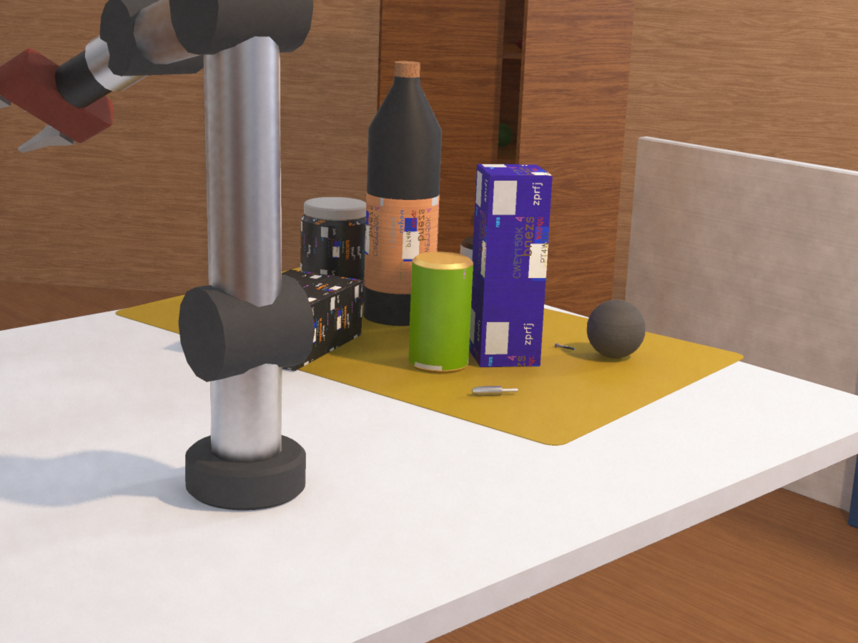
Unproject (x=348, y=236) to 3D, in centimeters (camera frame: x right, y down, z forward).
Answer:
(-9.9, -10.5, 170.1)

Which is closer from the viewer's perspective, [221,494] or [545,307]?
[221,494]

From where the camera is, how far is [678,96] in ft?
14.192

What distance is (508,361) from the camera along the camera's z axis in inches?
60.10

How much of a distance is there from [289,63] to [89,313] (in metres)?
1.022

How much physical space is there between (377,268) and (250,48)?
0.624m

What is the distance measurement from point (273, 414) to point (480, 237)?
0.449 metres

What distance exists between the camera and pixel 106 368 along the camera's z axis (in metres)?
1.474

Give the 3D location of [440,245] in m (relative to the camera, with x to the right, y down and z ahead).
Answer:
(0.027, -0.175, 3.168)

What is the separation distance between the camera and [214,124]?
1.076 metres

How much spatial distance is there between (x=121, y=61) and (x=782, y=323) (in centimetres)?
209.5

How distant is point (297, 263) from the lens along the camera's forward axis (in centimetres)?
460.3

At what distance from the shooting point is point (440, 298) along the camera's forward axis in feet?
4.821

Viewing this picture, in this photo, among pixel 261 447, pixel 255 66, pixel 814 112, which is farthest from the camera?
pixel 814 112

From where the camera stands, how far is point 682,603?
263.8 cm

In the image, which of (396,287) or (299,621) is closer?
(299,621)

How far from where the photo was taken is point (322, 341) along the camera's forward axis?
1.533 meters
